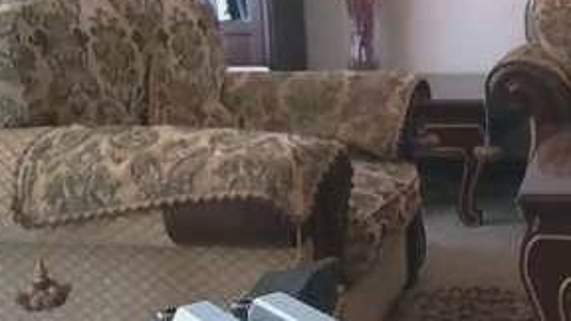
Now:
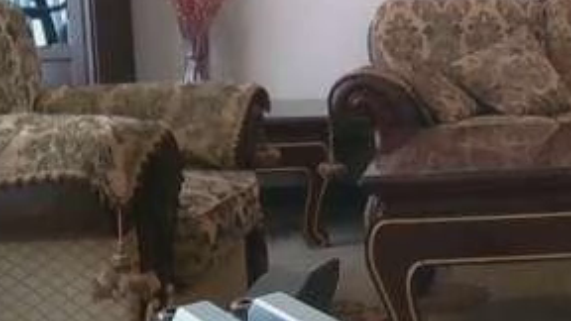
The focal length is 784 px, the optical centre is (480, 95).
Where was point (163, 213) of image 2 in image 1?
[335, 219]
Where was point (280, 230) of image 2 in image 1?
[436, 203]
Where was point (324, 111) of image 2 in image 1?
[481, 95]
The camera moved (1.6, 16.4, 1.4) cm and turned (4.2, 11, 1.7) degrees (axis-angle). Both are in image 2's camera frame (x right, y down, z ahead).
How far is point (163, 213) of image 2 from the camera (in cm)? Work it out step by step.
Same point in image 1: (335, 219)
Lens distortion: small
Without the rotation = (335, 219) rotated by (-4.2, -11, -1.7) degrees = (173, 295)
Parallax in y = 295 − 213 = 82 px
Pixels from centre = 295 − 95 = 200 px
Depth = (focal length × move down − pixels from centre × move ahead) ÷ parallax = (784 × 16.4 − 200 × 1.4) ÷ 82 = (12857.6 − 280) ÷ 82 = 12577.6 ÷ 82 = 153.4 cm
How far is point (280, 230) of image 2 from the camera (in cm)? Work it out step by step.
Same point in image 1: (436, 203)
Lens distortion: small
Without the rotation = (436, 203) rotated by (-4.2, -11, -1.7) degrees = (284, 270)
Parallax in y = 270 − 230 = 40 px
Pixels from centre = 270 − 95 = 175 px
Depth = (focal length × move down − pixels from centre × move ahead) ÷ parallax = (784 × 16.4 − 175 × 1.4) ÷ 40 = (12857.6 − 245) ÷ 40 = 12612.6 ÷ 40 = 315.3 cm
